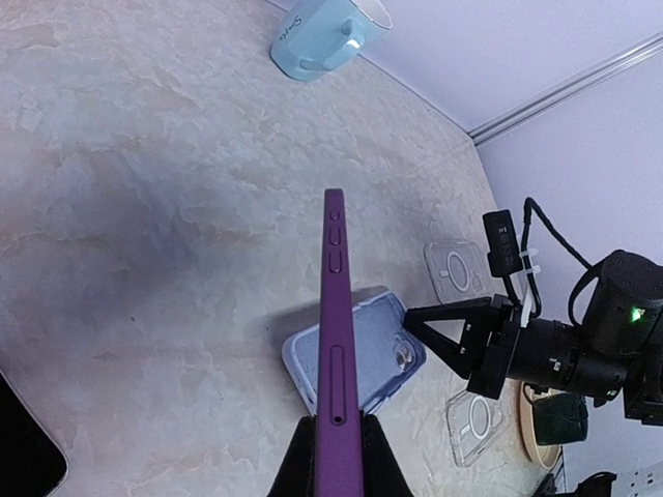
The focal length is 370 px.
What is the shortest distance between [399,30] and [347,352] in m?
0.557

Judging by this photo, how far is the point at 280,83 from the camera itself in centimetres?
33.9

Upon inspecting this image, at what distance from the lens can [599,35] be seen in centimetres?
49.5

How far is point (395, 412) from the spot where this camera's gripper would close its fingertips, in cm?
22.3

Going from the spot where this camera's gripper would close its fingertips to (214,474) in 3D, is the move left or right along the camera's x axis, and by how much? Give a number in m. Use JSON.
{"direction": "left", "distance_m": 0.068}

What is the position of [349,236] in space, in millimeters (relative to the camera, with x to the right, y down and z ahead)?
(15, -11, 330)

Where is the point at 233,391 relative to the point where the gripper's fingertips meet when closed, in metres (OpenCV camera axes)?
(-0.061, 0.035, 0.109)

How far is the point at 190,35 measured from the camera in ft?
0.898

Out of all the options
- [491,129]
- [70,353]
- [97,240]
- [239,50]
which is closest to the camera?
[70,353]

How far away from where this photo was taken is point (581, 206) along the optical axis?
63.7 cm

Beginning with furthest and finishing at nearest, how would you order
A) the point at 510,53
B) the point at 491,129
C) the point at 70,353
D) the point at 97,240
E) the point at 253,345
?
1. the point at 491,129
2. the point at 510,53
3. the point at 253,345
4. the point at 97,240
5. the point at 70,353

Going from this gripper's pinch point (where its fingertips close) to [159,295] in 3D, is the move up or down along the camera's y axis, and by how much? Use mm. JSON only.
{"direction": "up", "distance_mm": 24}

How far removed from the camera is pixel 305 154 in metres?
0.326

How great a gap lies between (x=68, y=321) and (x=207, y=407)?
0.091m

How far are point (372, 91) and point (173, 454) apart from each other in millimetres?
478

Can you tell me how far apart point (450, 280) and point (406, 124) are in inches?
9.35

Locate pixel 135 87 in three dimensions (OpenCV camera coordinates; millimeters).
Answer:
(-143, -117, 221)

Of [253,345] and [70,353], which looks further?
[253,345]

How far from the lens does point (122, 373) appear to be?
16.2cm

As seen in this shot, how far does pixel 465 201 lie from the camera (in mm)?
575

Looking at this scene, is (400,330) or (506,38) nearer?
(400,330)

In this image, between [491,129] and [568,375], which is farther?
[491,129]

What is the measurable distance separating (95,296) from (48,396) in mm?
60

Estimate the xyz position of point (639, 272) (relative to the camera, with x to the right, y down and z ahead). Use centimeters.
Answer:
(22.7, 1.7, 20.3)

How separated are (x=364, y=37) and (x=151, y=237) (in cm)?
23.1

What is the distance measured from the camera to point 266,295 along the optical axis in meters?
0.246

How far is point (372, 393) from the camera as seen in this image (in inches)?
10.73
